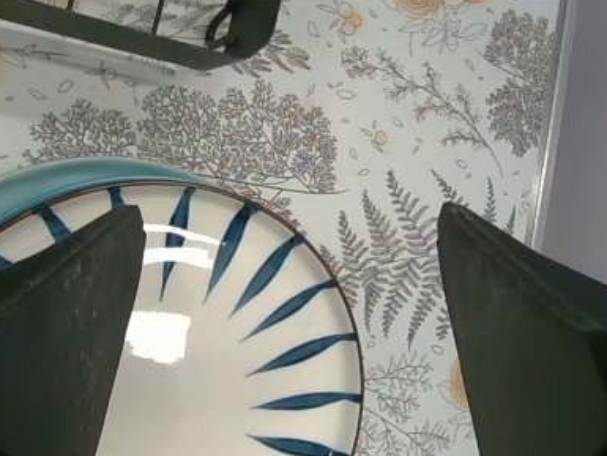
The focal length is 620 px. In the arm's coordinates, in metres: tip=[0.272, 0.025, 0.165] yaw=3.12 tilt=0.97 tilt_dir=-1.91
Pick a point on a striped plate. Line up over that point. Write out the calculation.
Striped plate: at (234, 415)
Going straight down, the gripper lands at: (171, 193)
Offset right in the image ≈ 0.031 m
Offset up in the image ≈ -0.102 m
Image right, in the arm's axes = (cos(yaw), sin(yaw)) = (cos(3.12), sin(3.12)) = (-1.000, 0.022)
Image up, in the arm's axes = (-sin(yaw), cos(yaw)) = (-0.022, -1.000)
Move = offset right × image right + offset up × image up = 0.031 × (-1.000, 0.022) + (-0.102) × (-0.022, -1.000) = (-0.029, 0.103) m
Goal = tip + move = (0.272, 0.025) + (-0.029, 0.103) = (0.243, 0.128) m
Distance to move = √((-0.029)² + 0.103²) = 0.107 m
Lined up before moving (within 0.02 m)? 0.107 ≥ 0.02, so no
